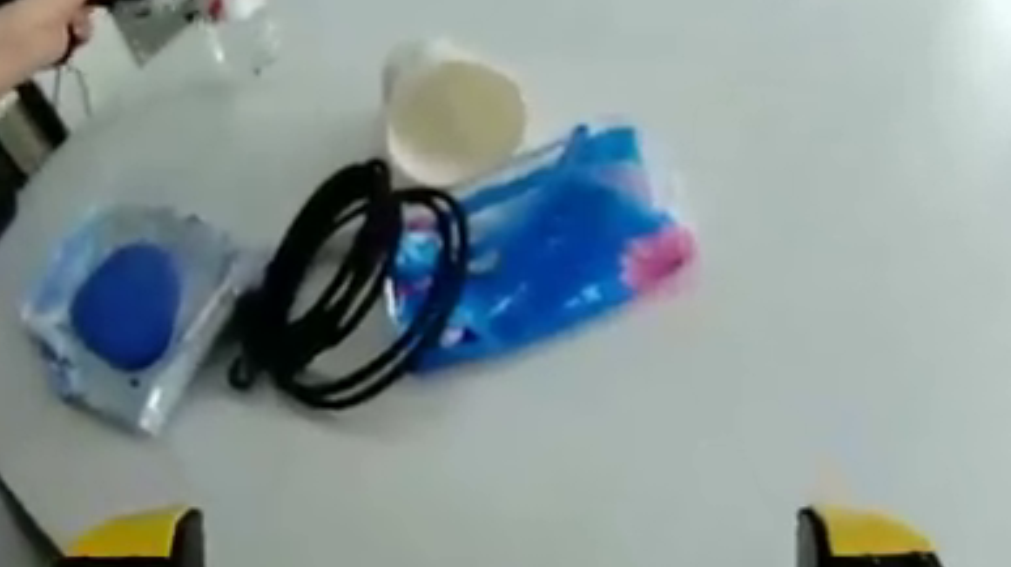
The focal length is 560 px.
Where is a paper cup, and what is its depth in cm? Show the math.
Location: (453, 113)
Edge pixels: (385, 113), (526, 113)
Span in the image = 526 - 385 = 141 px
Real span ≈ 7.1 cm
Depth = focal length × real span / span in the image = 560 × 7.1 / 141 = 28.2 cm
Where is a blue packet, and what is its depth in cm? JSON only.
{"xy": [576, 239], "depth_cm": 22.5}
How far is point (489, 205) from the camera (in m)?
0.24
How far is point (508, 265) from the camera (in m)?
0.23
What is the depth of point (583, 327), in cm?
21.8
